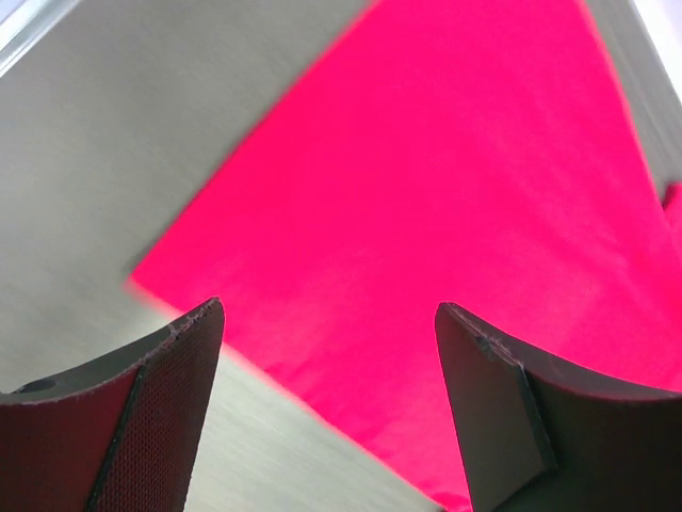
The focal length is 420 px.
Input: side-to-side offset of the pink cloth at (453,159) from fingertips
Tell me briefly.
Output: Just about 10.5 cm right.
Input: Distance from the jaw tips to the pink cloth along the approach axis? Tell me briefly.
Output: Close to 22.5 cm.
